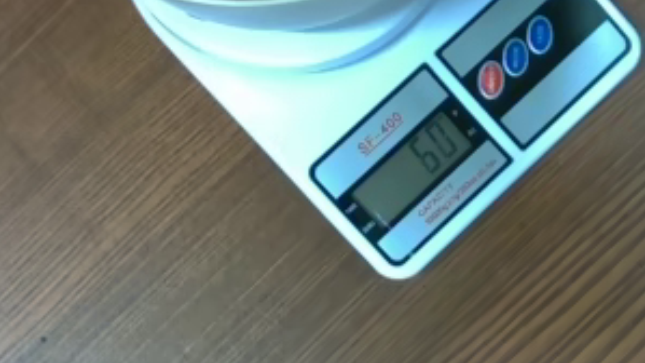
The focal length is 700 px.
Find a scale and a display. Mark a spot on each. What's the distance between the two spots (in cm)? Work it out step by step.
Scale: pixel (408, 104), depth ≈ 29.2 cm
Display: pixel (436, 148), depth ≈ 29.4 cm
Gap across the image ≈ 2.1 cm
Depth gap = 29.4 − 29.2 = 0.2 cm
Total distance = √(gap across the image² + depth gap²) = √(2.1² + 0.2²) = 2.1 cm
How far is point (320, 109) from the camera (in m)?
0.289
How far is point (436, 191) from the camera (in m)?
0.294
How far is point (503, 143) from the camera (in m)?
0.296
